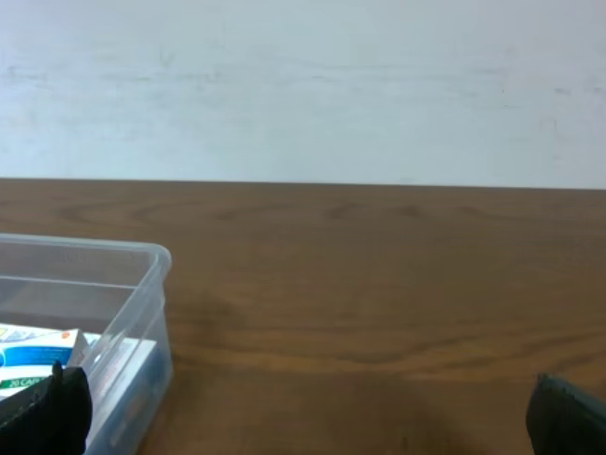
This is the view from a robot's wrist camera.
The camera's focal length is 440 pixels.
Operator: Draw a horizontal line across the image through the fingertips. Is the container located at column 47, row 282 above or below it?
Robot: In the image, the container located at column 47, row 282 is above the fingertips.
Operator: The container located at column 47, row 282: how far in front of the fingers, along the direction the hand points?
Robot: The container located at column 47, row 282 is 19.8 cm ahead.
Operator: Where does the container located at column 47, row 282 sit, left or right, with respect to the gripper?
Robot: Pretty sure it's left.
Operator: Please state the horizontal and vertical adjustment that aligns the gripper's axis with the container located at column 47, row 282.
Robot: Move 18.6 cm to the left and 8.2 cm down.
